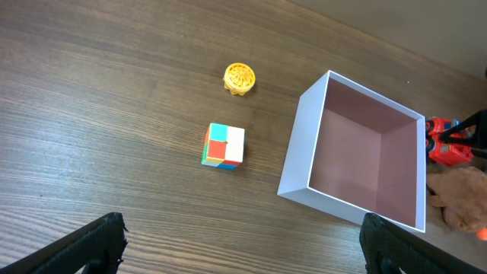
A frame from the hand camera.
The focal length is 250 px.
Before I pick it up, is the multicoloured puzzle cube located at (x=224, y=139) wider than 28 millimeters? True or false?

true

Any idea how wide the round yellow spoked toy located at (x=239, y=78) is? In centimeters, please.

The round yellow spoked toy located at (x=239, y=78): about 5.4 centimeters.

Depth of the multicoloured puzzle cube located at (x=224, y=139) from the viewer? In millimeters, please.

It's roughly 338 millimeters from the lens.

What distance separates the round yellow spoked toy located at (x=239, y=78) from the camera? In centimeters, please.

Looks like 40.7 centimeters.

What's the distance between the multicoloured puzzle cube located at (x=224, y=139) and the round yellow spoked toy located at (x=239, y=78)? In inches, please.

The distance is about 4.8 inches.

